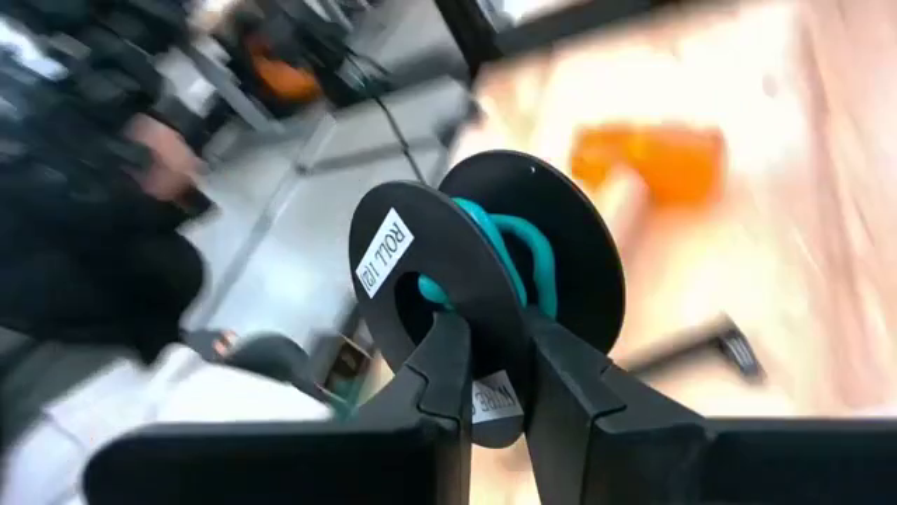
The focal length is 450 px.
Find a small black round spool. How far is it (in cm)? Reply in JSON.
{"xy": [502, 180], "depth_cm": 11.6}
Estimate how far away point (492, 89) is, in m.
0.55
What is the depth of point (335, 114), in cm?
71.8
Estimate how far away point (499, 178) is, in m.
0.12
